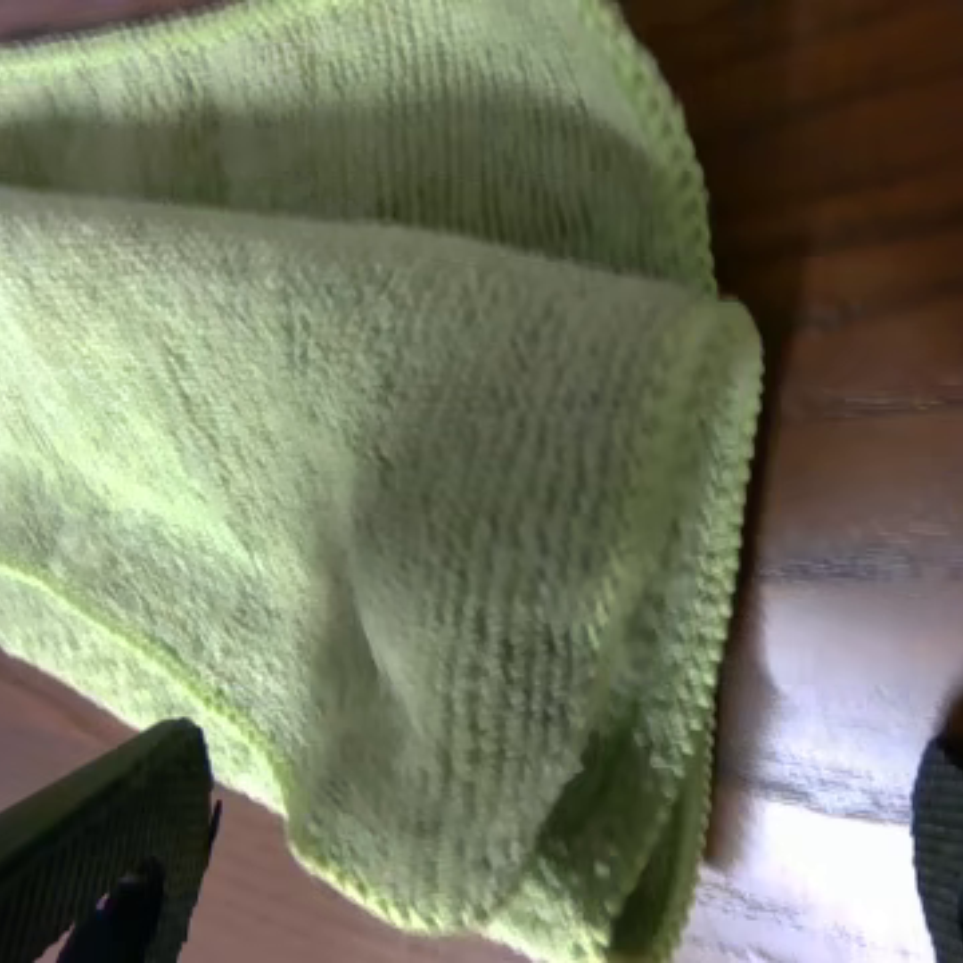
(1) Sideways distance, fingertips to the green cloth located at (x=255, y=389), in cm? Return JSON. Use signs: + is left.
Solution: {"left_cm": 3.5}
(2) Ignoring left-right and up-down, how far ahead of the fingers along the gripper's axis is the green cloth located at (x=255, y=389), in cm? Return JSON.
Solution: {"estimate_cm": 2.4}
